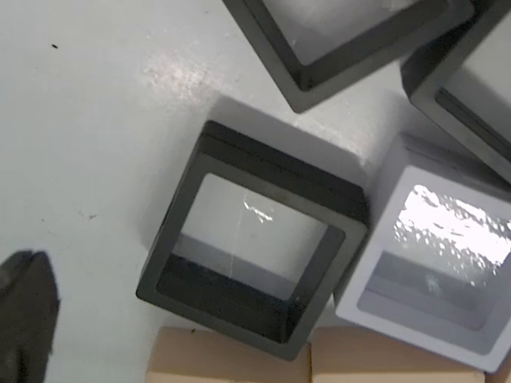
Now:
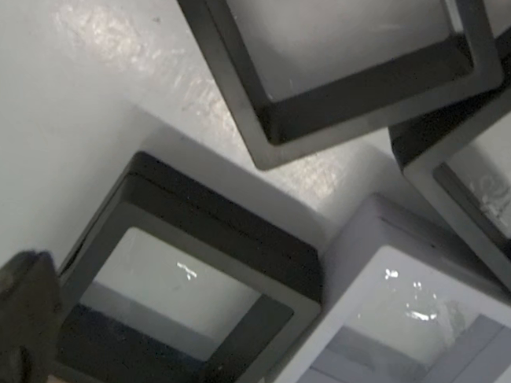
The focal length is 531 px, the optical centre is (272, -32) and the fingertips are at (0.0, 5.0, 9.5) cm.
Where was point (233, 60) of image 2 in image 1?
[265, 32]
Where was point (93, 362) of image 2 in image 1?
[193, 297]
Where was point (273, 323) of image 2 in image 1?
[332, 248]
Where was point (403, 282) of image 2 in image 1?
[436, 200]
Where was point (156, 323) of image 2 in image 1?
[240, 268]
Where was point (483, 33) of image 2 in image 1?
out of view
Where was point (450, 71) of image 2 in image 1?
[431, 13]
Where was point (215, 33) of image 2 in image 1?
[248, 13]
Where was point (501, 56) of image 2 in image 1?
out of view
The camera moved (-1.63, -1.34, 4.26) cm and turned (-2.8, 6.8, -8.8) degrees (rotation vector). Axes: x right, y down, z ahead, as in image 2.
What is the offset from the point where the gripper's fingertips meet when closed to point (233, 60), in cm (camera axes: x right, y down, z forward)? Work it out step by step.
Match in image 1: (265, 32)
Lens distortion: small
Without the rotation = (265, 32) rotated by (2.8, -6.8, 8.8) degrees = (194, 0)
Parallax in y = 0 - 60 = -60 px
Pixels from centre = 0 - (-32) = 32 px
Depth = (focal length * move down - pixels from centre * move ahead) / parallax = (531 * (-1.34) - 32 * 4.26) / (-60) = (-711.54 - 136.32) / (-60) = -847.86 / (-60) = 14.1 cm
Right of the camera ≈ -1.1 cm
Down from the camera ≈ 2.3 cm
From the fingertips = (right, down, depth) - fingertips = (-1.1, 2.3, 14.1) - (0.0, 5.0, 9.5) = (-1.1, -2.7, 4.6) cm
Between the fingers? no
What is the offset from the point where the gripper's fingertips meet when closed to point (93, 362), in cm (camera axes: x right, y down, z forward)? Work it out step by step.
Match in image 1: (193, 297)
Lens distortion: small
Without the rotation = (193, 297) rotated by (2.8, -6.8, 8.8) degrees = (82, 251)
Parallax in y = 251 - 362 = -111 px
Pixels from centre = 251 - (-32) = 283 px
Depth = (focal length * move down - pixels from centre * move ahead) / parallax = (531 * (-1.34) - 283 * 4.26) / (-111) = (-711.54 - 1205.58) / (-111) = -1917.12 / (-111) = 17.3 cm
Right of the camera ≈ -5.9 cm
Down from the camera ≈ 12.1 cm
From the fingertips = (right, down, depth) - fingertips = (-5.9, 12.1, 17.3) - (0.0, 5.0, 9.5) = (-5.9, 7.1, 7.8) cm
Between the fingers? no
